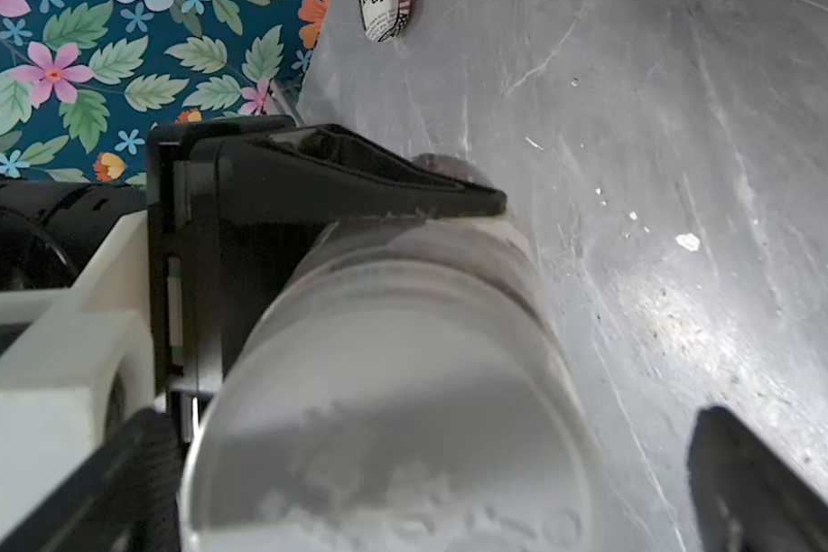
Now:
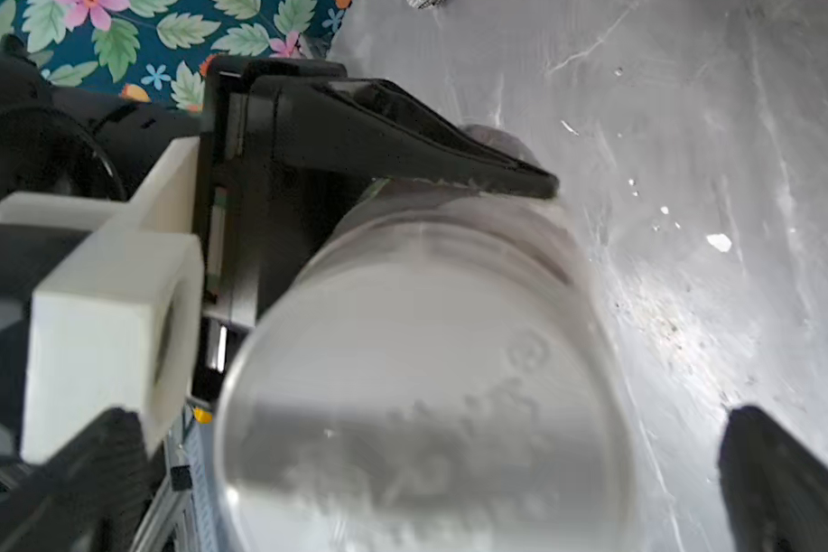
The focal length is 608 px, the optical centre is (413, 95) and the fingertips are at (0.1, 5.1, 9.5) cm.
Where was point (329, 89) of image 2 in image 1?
[269, 143]
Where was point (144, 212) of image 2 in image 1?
[86, 295]
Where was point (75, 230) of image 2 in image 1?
[15, 325]
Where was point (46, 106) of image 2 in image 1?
out of view
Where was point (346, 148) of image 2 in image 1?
[290, 198]
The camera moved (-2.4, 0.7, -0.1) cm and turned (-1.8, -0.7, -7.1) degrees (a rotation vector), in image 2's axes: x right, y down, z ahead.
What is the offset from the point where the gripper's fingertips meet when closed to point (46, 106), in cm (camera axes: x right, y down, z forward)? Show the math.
Same point in image 1: out of view, so can't triangulate
Depth by eye ≈ 20.5 cm
Right of the camera = (x - centre x) · depth / focal length = (46 - 413) · 20.5 / 608 = -12.4 cm
Down from the camera = (y - centre y) · depth / focal length = (106 - 95) · 20.5 / 608 = 0.4 cm
Offset = (right, down, depth) - fingertips = (-12.4, 0.4, 20.5) - (0.1, 5.1, 9.5) = (-12.5, -4.7, 11.0) cm
Between the fingers? no
